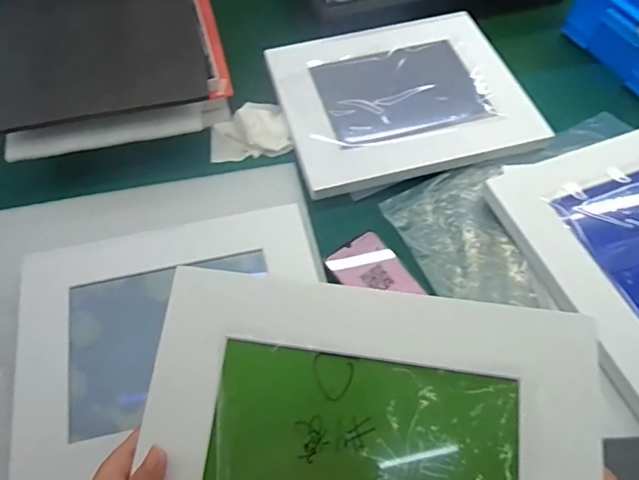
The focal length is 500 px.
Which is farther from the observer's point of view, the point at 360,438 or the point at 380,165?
the point at 380,165

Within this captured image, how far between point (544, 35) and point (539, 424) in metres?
0.621

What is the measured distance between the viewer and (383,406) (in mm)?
347

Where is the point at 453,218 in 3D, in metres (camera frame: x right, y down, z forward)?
(0.152, -0.026, 0.585)

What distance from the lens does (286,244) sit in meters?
0.534

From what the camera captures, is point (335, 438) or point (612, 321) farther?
point (612, 321)

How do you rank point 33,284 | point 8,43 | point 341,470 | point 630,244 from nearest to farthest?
point 341,470 → point 33,284 → point 630,244 → point 8,43

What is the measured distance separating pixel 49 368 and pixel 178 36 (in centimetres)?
37.1

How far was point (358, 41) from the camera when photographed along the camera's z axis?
69.0cm

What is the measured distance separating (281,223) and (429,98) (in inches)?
10.47

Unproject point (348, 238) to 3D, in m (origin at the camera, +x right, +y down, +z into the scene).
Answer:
(0.031, -0.002, 0.564)

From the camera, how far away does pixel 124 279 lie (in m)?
0.506

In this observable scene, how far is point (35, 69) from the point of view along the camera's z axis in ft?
1.974

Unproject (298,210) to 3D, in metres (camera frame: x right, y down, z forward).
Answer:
(-0.026, -0.035, 0.562)

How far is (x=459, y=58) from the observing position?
686 mm

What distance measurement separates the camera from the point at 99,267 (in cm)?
50.9

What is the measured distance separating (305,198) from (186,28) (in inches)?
9.31

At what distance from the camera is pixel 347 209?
1.885 ft

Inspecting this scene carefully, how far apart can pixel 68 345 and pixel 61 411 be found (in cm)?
6.1

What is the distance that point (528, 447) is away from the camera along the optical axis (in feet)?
1.105

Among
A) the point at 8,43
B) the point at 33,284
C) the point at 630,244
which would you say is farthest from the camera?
the point at 8,43

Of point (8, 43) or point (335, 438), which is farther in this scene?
point (8, 43)

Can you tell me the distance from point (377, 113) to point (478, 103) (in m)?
0.132
